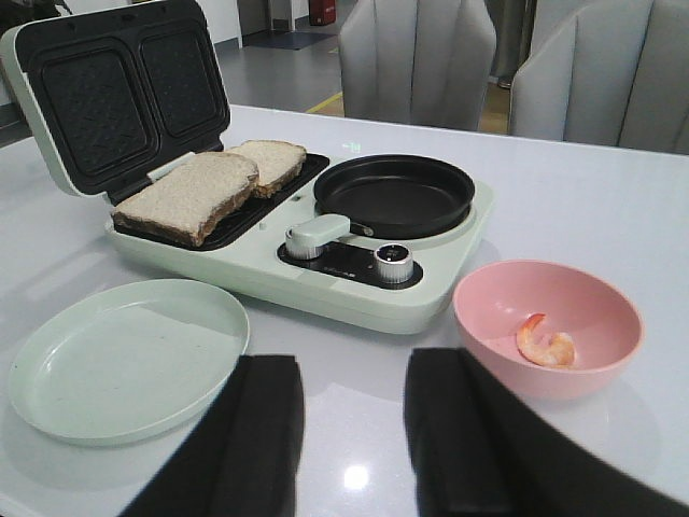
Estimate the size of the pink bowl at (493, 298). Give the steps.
Physical span: about 12.7 cm
Edges: (460, 329), (642, 329)
Span in the image = 642 - 460 = 182 px
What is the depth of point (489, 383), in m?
0.09
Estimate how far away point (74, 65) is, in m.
0.52
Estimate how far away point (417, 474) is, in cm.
9.4
